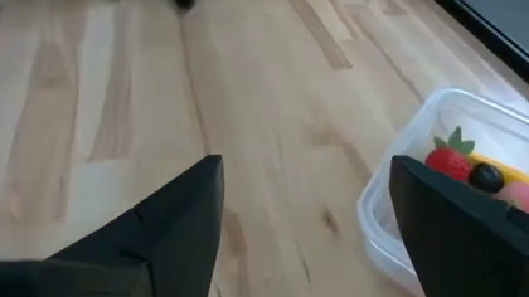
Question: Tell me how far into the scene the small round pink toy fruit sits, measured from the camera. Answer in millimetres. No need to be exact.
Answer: 285

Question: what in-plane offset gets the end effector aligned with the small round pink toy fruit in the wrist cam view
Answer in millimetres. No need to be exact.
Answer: 159 right, 106 down

